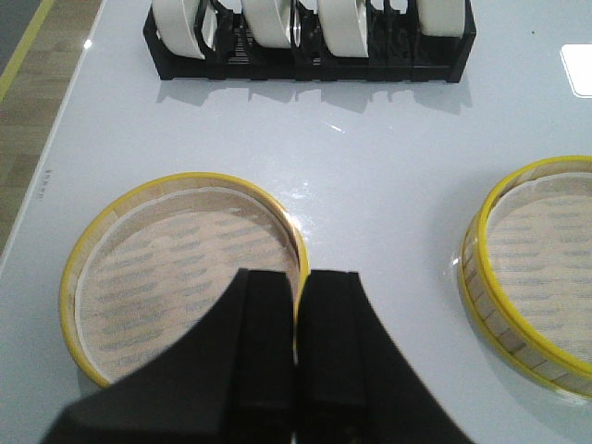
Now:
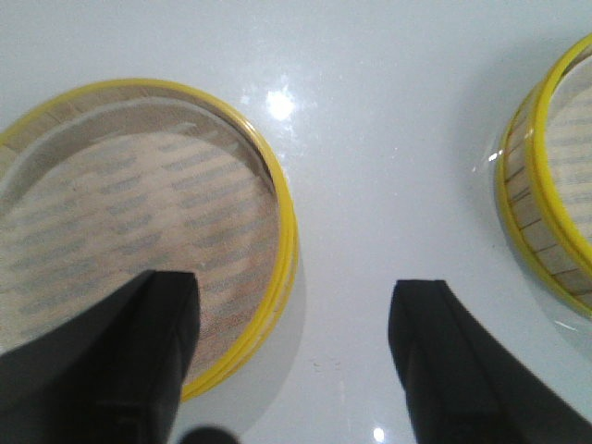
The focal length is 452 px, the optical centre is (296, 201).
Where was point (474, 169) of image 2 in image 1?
[442, 258]
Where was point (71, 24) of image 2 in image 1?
[159, 134]
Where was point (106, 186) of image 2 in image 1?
[175, 246]
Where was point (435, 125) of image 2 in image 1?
[414, 224]
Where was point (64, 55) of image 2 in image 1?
[151, 154]
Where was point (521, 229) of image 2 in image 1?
[473, 302]
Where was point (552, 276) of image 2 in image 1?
[496, 338]
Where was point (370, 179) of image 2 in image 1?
[366, 259]
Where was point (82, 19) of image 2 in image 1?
[167, 132]
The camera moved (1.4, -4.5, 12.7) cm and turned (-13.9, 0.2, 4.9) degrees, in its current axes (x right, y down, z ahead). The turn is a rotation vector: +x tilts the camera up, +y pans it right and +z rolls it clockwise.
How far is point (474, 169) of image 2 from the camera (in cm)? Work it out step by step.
Same point in image 1: (442, 258)
Lens distortion: small
Without the rotation = (442, 258) rotated by (13.9, -0.2, -4.9) degrees = (440, 135)
Shift in x = 440 - 474 = -34 px
Pixels from centre = 440 - 296 = 144 px
Depth = (focal length * move right - pixels from centre * move ahead) / shift = (452 * 1.4 - 144 * 12.7) / (-34) = (632.8 - 1828.8) / (-34) = -1196 / (-34) = 35.2 cm
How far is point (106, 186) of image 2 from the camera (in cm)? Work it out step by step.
Same point in image 1: (175, 246)
Lens distortion: small
Without the rotation = (175, 246) rotated by (13.9, -0.2, -4.9) degrees = (173, 146)
Shift in x = 173 - 106 = 67 px
Pixels from centre = 173 - 296 = -123 px
Depth = (focal length * move right - pixels from centre * move ahead) / shift = (452 * 1.4 - (-123) * 12.7) / 67 = (632.8 - (-1562.1)) / 67 = 2194.9 / 67 = 32.8 cm
